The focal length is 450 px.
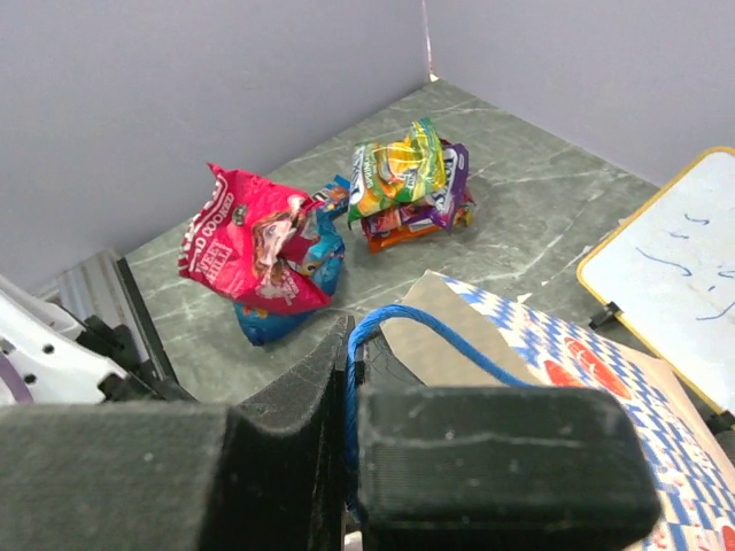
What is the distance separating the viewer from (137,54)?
25.05 inches

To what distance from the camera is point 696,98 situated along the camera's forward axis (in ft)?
1.813

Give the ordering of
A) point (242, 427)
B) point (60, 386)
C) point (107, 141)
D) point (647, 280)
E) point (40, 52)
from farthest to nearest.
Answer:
point (107, 141)
point (40, 52)
point (647, 280)
point (60, 386)
point (242, 427)

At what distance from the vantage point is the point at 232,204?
0.579 m

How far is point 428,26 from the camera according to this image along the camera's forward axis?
2.918ft

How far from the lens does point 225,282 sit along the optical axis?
1.784 ft

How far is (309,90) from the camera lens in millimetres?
824

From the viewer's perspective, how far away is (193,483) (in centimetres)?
3.3

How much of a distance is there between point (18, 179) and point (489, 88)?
783 mm

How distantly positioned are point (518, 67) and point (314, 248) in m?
0.483

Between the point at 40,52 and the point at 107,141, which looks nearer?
the point at 40,52

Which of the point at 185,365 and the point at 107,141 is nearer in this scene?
the point at 185,365

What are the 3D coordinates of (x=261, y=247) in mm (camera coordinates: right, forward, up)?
(-134, 528, 29)

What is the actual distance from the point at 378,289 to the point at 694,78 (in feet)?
1.543

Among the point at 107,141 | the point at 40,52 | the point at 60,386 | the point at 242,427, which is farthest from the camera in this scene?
the point at 107,141

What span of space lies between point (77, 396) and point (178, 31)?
1.904 feet

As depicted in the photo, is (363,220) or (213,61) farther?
(213,61)

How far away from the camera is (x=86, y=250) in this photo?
756 mm

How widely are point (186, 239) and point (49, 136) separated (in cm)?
28.3

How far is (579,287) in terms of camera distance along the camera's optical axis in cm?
57.2

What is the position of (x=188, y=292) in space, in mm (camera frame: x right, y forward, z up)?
(-287, 689, -30)

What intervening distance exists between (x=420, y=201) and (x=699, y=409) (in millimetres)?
382

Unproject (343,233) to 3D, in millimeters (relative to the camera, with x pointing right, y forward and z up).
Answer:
(-50, 707, 60)
